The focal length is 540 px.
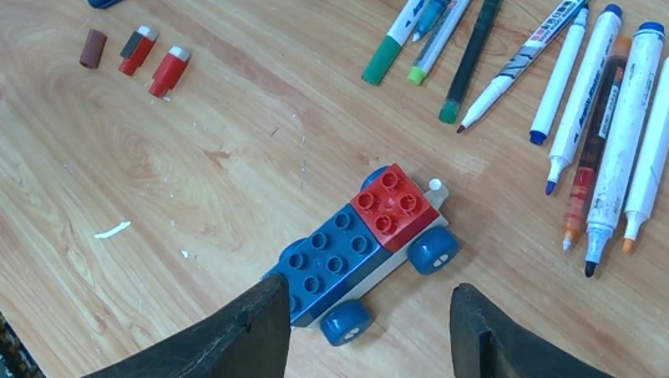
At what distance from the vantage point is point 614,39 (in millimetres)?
285

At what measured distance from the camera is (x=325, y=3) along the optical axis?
0.385 m

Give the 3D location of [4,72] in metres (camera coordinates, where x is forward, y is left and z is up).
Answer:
(0.522, 0.296, 0.104)

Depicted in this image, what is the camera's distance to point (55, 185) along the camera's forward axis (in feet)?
1.477

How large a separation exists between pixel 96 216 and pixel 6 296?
101 millimetres

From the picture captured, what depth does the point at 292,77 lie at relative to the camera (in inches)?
14.90

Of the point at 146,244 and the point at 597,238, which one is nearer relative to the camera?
the point at 597,238

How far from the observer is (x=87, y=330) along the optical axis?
0.393 m

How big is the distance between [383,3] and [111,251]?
26.1 centimetres

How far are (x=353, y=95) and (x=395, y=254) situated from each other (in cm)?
12.1

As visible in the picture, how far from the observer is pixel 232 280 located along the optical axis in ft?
1.153

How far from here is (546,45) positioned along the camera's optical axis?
0.988ft

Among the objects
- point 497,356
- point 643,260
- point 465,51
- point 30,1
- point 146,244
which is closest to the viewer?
point 497,356

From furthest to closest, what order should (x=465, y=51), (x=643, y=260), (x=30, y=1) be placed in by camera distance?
1. (x=30, y=1)
2. (x=465, y=51)
3. (x=643, y=260)

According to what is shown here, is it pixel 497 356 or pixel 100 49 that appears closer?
pixel 497 356

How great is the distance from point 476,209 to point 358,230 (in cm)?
7.3

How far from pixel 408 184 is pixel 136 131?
0.819 ft

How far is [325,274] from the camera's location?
0.272 metres

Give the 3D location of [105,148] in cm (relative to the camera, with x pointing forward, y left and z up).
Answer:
(43.7, 17.6, 3.0)

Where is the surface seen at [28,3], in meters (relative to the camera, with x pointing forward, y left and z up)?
(0.537, 0.281, 0.171)

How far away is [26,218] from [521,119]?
390mm

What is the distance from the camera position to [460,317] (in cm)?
12.5

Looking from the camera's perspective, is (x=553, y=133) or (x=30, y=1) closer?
(x=553, y=133)
